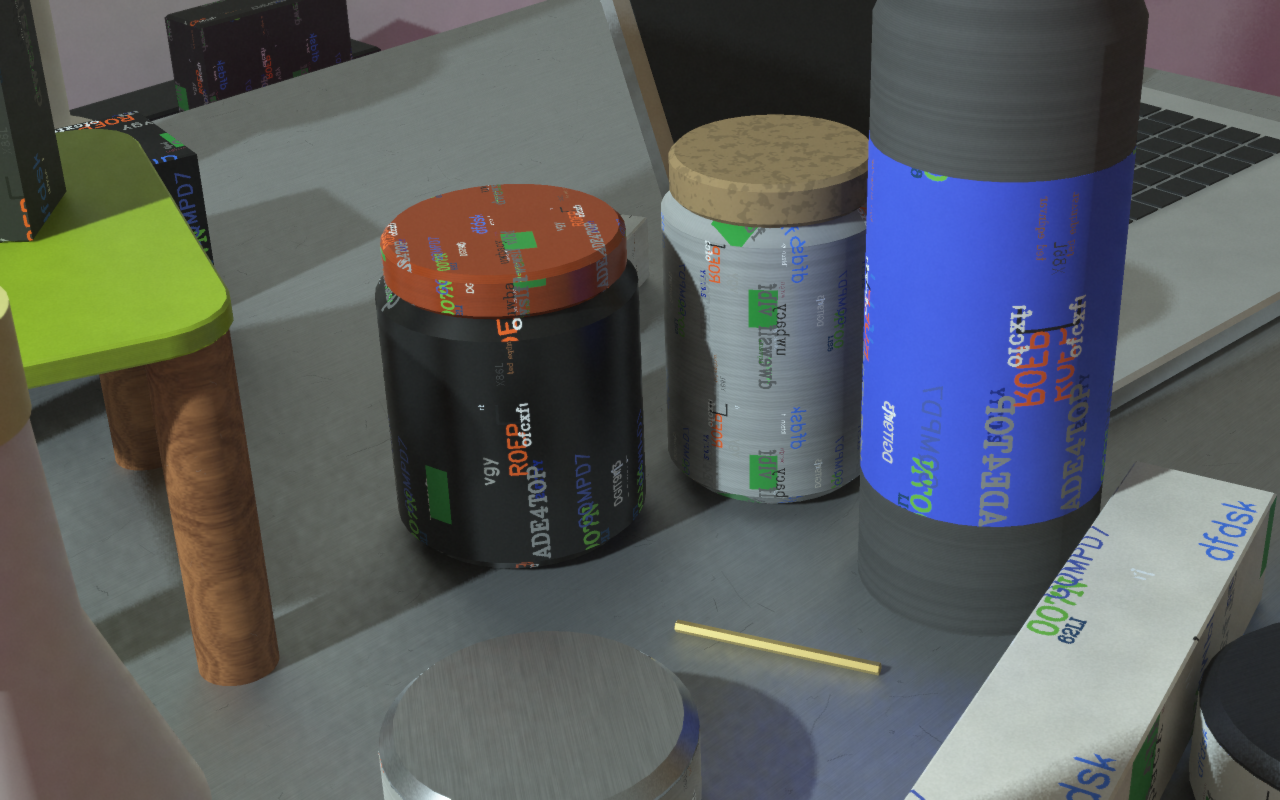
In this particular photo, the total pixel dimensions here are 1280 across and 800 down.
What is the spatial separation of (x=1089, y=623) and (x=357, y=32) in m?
2.513

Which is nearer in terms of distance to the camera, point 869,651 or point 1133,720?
point 1133,720

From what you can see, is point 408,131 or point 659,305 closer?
point 659,305

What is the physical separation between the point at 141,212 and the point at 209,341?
88 mm

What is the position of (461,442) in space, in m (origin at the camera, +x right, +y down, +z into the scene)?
(-0.057, 0.014, 0.589)

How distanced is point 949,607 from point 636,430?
0.394ft

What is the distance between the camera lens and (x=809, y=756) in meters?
0.525

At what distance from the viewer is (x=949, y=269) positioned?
0.520 m

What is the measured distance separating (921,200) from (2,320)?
1.025ft

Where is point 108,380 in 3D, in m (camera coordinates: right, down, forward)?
(-0.191, -0.007, 0.666)

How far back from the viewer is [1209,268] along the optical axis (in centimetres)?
77.8

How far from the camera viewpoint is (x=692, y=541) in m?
0.627

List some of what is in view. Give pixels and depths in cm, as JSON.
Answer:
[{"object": "jar", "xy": [512, 373], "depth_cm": 57.5}]

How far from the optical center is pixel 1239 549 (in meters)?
0.539

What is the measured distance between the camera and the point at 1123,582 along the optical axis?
526mm

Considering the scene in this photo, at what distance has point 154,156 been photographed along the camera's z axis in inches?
30.08

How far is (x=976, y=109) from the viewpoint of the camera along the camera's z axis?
0.495 m

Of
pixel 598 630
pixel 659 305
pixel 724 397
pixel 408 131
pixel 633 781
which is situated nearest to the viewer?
pixel 633 781
